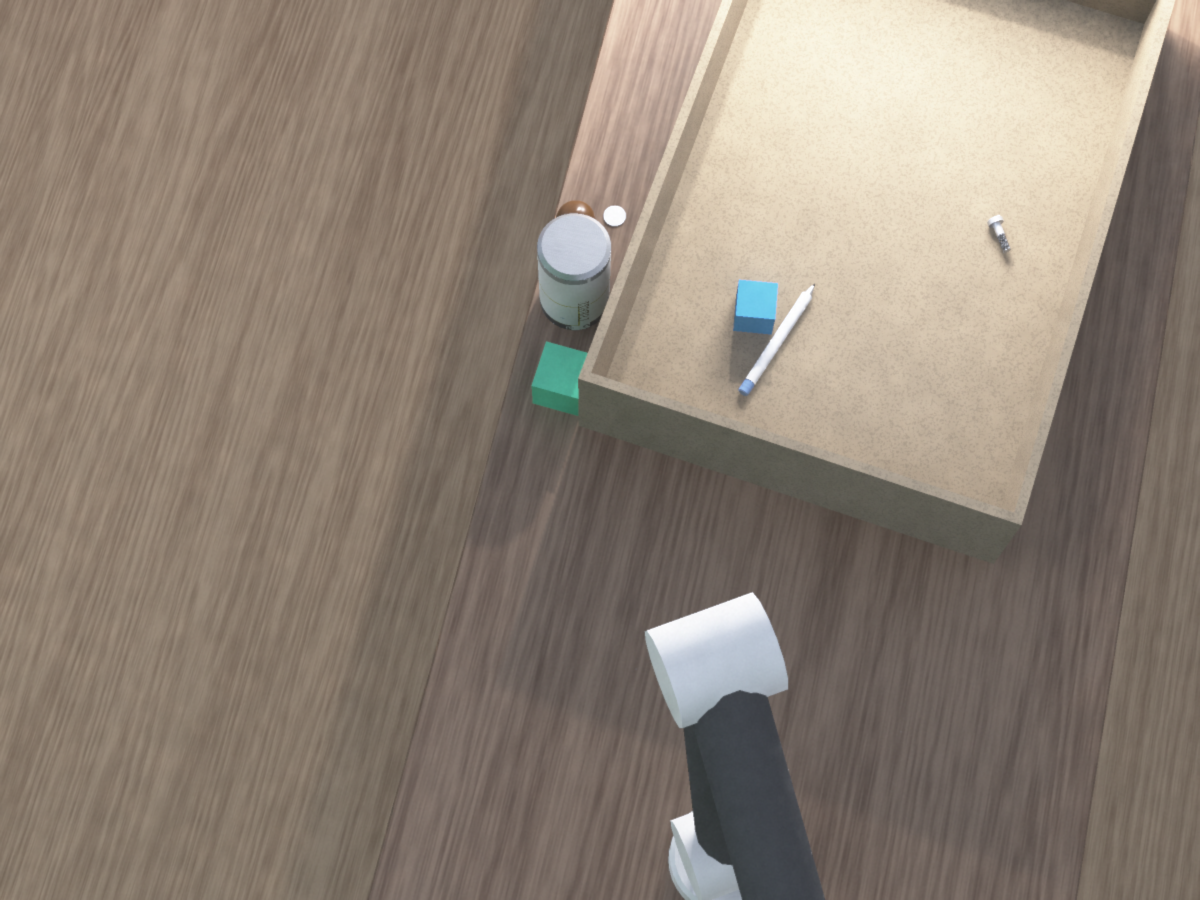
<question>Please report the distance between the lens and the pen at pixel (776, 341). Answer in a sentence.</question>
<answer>The distance from the camera to the pen at pixel (776, 341) is 1.84 metres.</answer>
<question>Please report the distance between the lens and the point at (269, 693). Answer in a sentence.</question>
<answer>The distance from the camera to the point at (269, 693) is 2.63 metres.</answer>
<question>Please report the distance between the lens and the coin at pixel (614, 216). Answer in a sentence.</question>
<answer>The distance from the camera to the coin at pixel (614, 216) is 1.90 metres.</answer>
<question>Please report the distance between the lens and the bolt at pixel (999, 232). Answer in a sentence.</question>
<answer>The distance from the camera to the bolt at pixel (999, 232) is 1.88 metres.</answer>
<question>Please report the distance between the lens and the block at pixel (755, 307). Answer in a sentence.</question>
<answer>The distance from the camera to the block at pixel (755, 307) is 1.83 metres.</answer>
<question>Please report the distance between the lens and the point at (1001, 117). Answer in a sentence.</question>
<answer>The distance from the camera to the point at (1001, 117) is 1.94 metres.</answer>
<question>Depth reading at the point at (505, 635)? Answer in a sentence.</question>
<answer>The z-distance from the camera to the point at (505, 635) is 1.76 metres.</answer>
